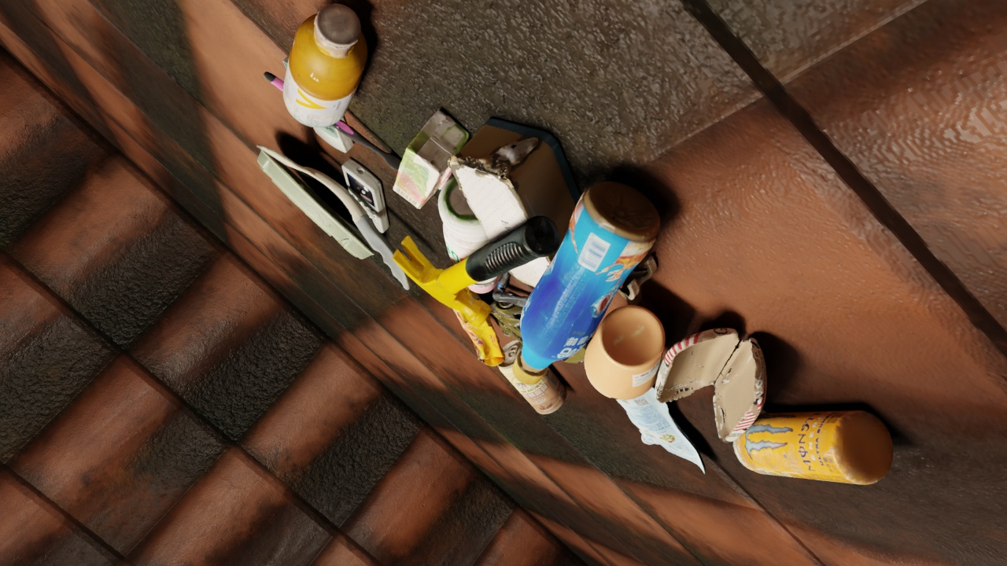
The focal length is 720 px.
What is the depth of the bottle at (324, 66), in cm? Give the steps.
Edge pixels: (343, 4), (305, 125)
Actual size across the view ≈ 12.0 cm
Apparent size = √((343 - 305)² + (125 - 4)²) = 127 px
Distance = focal length · actual size / apparent size = 720 · 12.0 / 127 = 68.0 cm
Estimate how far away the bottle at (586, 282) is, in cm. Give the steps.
Edge pixels: (631, 187), (530, 384)
Actual size across the view ≈ 18.6 cm
Apparent size = √((631 - 530)² + (384 - 187)²) = 221 px
Distance = focal length · actual size / apparent size = 720 · 18.6 / 221 = 60.6 cm
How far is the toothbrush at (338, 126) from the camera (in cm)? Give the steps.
Edge pixels: (264, 76), (399, 165)
Actual size across the view ≈ 18.3 cm
Apparent size = √((399 - 264)² + (165 - 76)²) = 162 px
Distance = focal length · actual size / apparent size = 720 · 18.3 / 162 = 81.3 cm
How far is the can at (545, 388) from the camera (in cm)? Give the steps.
Edge pixels: (503, 346), (560, 408)
Actual size across the view ≈ 12.5 cm
Apparent size = √((560 - 503)² + (408 - 346)²) = 84 px
Distance = focal length · actual size / apparent size = 720 · 12.5 / 84 = 107.1 cm
